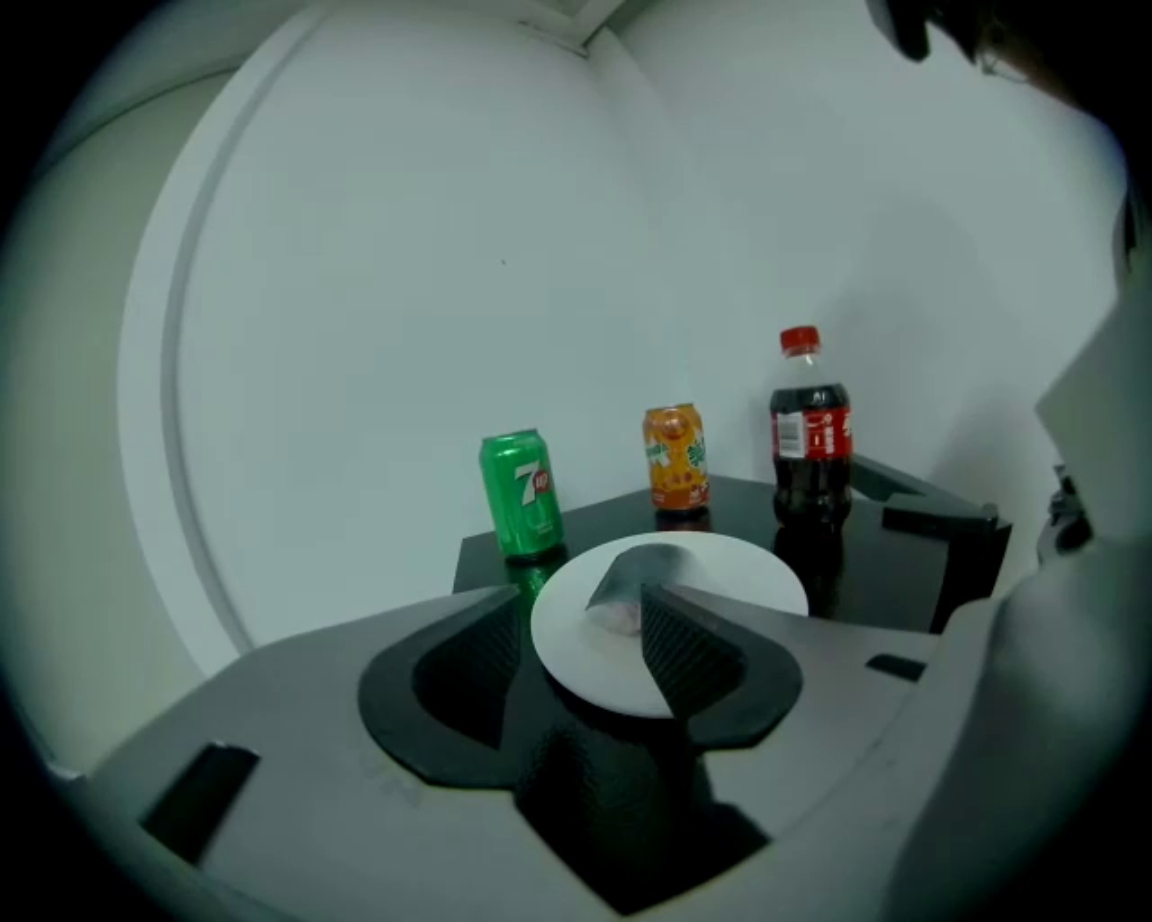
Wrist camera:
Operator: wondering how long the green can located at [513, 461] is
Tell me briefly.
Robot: In real life, the green can located at [513, 461] is about 113 mm long.
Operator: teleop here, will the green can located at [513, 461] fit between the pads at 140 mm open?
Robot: yes
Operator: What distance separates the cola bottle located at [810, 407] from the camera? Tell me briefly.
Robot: The distance from the camera to the cola bottle located at [810, 407] is 149 mm.
